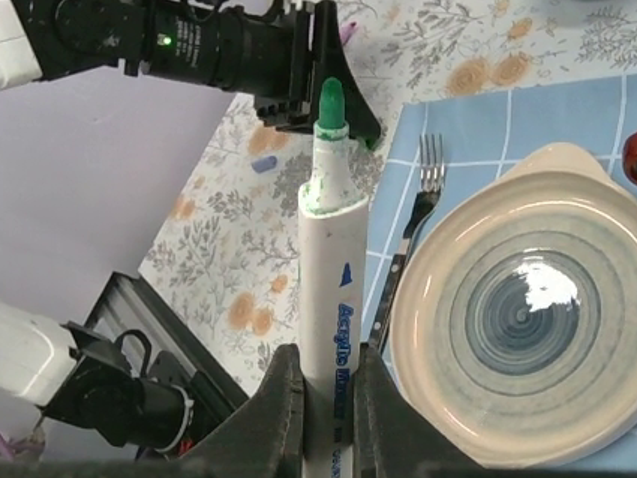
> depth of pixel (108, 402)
50.0 cm
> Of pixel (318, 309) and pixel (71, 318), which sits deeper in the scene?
Pixel (71, 318)
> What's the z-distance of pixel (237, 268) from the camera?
62.7 cm
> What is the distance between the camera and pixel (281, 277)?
56.8 cm
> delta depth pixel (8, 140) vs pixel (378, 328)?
26.7 cm
